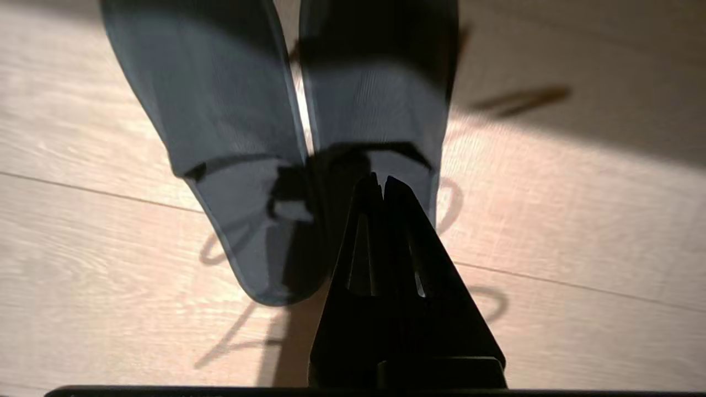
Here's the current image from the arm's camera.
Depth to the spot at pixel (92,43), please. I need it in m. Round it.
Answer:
0.24 m or so.
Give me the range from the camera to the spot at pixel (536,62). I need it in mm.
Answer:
Maybe 265 mm.
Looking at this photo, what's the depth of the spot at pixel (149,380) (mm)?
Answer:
The camera is 319 mm from the spot at pixel (149,380).
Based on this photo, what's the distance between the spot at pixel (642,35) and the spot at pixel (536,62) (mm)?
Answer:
Close to 82 mm.
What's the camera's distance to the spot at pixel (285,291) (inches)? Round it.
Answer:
Looks like 11 in.
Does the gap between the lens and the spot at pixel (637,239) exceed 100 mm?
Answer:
Yes.
